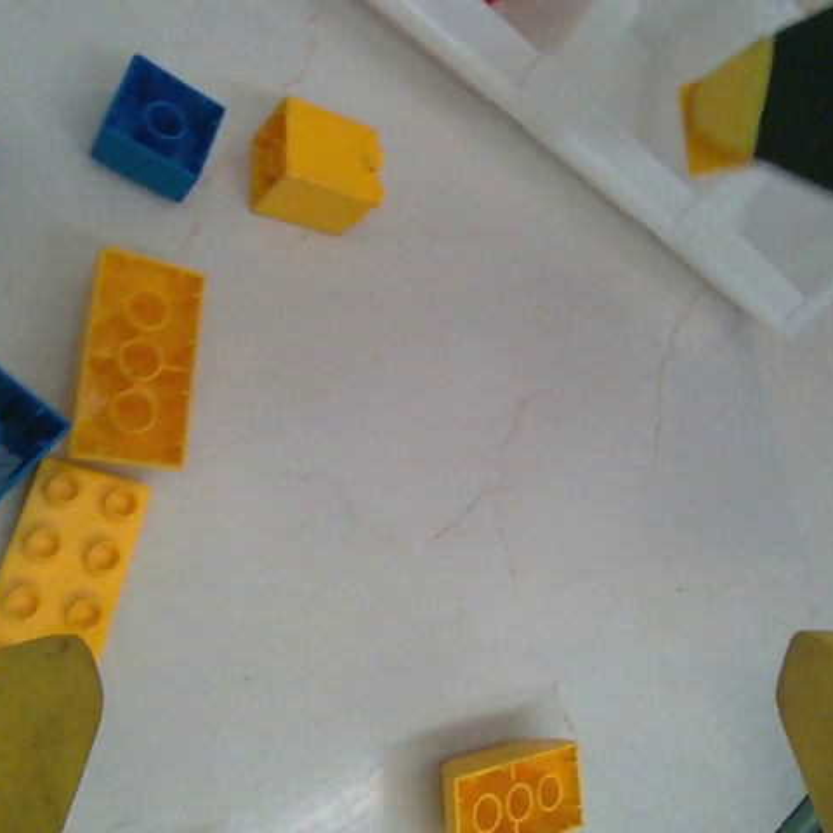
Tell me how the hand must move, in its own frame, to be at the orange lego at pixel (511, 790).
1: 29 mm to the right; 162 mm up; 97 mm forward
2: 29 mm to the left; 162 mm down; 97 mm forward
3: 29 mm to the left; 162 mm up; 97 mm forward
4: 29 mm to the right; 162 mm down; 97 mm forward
4
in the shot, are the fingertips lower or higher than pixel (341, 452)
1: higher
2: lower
2
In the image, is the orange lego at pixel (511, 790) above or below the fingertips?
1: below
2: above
1
